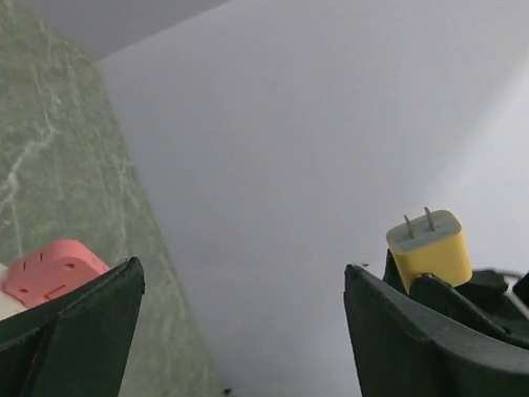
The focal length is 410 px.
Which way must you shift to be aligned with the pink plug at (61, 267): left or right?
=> Left, I think.
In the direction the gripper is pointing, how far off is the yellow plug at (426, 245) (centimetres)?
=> That'd be 6.1 centimetres.
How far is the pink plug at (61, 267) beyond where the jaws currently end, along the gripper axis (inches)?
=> Roughly 2.6 inches.
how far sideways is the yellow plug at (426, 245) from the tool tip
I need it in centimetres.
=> I'd say 10.2 centimetres right.
